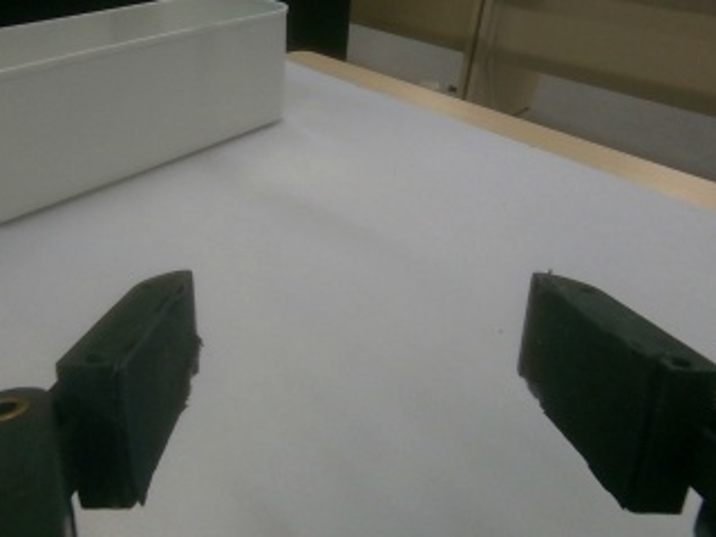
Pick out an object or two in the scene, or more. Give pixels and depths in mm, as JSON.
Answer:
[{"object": "white bin", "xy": [88, 101], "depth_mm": 298}, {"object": "bare white desk", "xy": [379, 224], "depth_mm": 323}]

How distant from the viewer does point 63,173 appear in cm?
31.0

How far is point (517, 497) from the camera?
191mm

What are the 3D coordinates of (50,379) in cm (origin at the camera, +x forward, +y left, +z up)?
(21.3, 14.3, -5.2)

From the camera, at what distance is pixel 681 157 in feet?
6.10

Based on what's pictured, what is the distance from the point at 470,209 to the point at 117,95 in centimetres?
25.1

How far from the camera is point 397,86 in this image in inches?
22.71

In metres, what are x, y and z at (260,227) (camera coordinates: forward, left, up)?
(0.314, 0.064, 0.027)

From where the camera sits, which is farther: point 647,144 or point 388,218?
point 647,144

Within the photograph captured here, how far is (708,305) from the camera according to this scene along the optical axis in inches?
11.06

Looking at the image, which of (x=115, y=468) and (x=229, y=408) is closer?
(x=115, y=468)

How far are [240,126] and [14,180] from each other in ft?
0.57

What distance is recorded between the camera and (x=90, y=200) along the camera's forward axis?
32.6 cm

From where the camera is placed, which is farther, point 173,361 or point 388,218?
point 388,218

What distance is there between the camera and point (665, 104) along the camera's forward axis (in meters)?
1.35

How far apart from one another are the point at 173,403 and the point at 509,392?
0.18 meters

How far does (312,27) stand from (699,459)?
1.27 meters

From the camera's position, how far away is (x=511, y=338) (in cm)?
25.2
